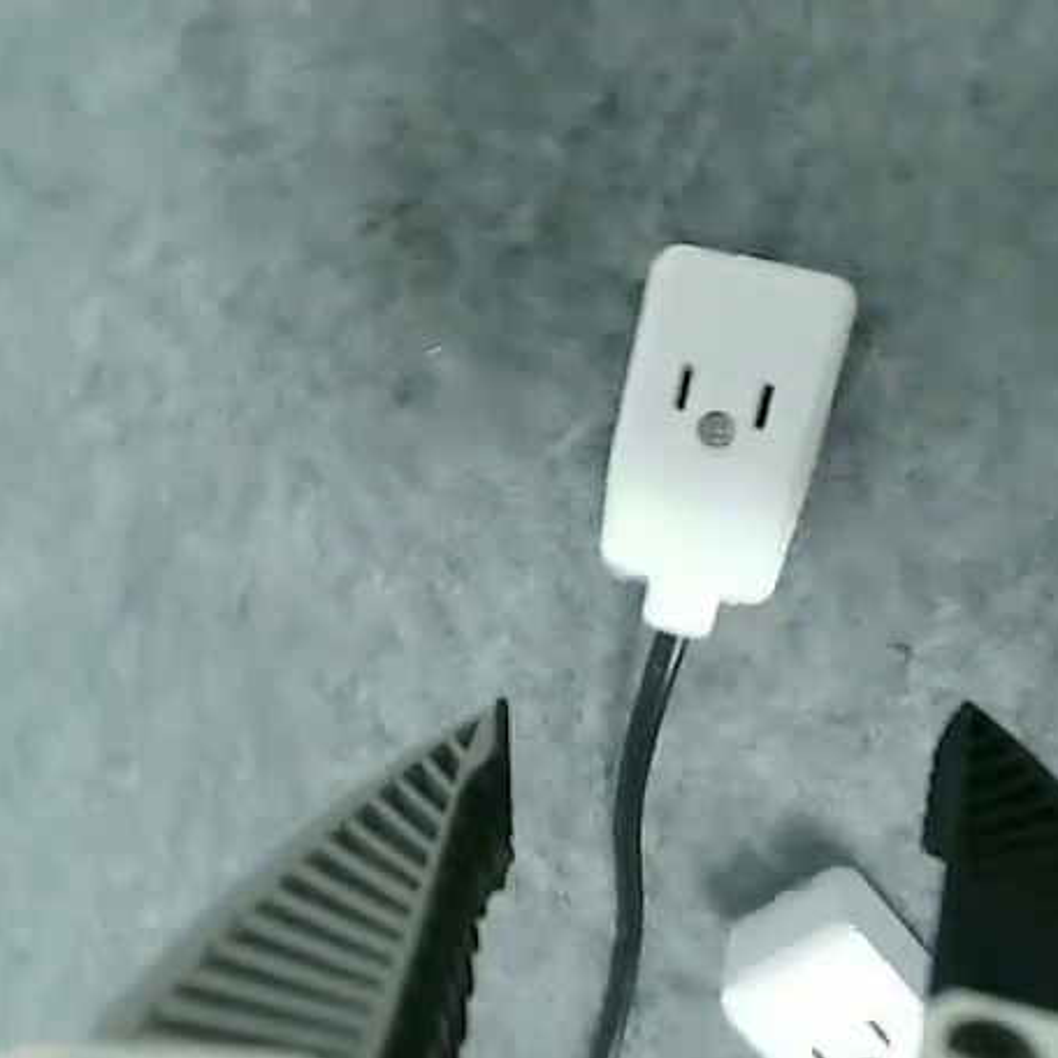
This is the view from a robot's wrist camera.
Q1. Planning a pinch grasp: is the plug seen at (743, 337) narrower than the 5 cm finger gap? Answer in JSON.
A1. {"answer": true}

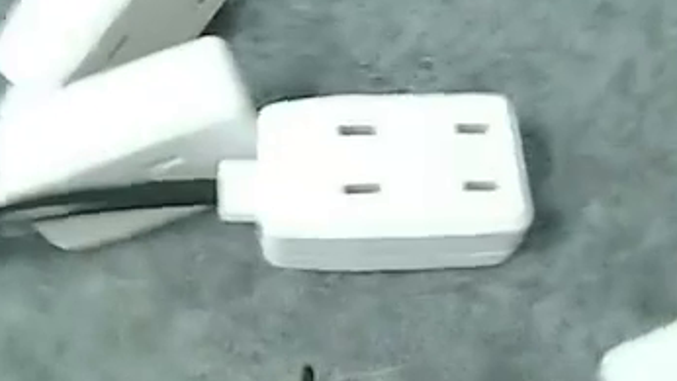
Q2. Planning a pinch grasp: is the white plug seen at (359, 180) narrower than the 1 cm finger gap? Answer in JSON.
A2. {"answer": false}

